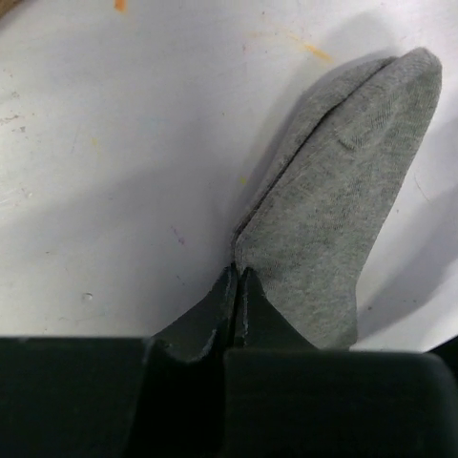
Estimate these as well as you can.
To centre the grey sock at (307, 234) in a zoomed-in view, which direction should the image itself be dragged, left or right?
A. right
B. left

B

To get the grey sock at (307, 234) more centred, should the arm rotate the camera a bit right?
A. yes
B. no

A

